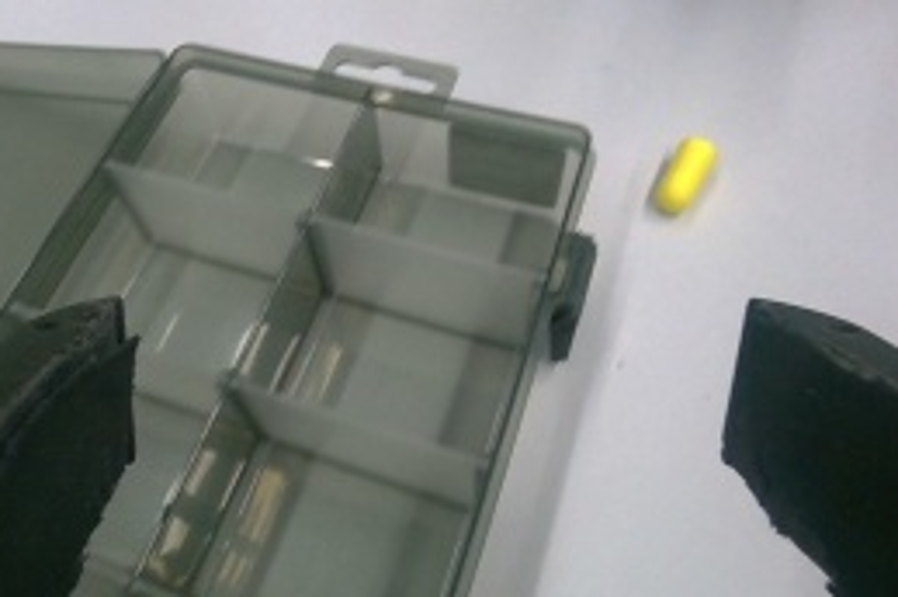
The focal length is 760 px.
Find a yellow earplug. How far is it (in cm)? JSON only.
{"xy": [688, 171], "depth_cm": 23.2}
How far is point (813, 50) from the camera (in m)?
0.265
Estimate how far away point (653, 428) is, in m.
0.207
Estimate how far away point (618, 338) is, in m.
0.220
